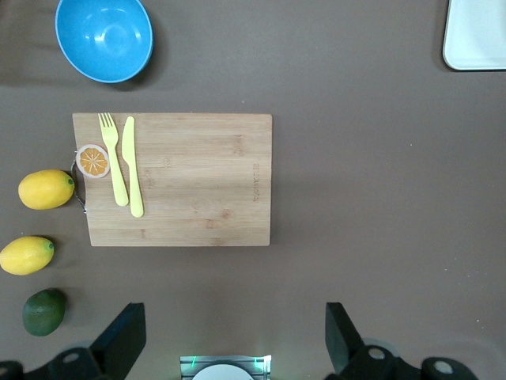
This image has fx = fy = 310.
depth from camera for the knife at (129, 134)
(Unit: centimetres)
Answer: 50.7
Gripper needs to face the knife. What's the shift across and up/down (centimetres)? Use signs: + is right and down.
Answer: [-20.0, -13.0]
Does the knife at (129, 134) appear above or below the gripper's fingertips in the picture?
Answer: above
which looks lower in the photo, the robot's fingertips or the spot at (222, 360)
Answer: the spot at (222, 360)
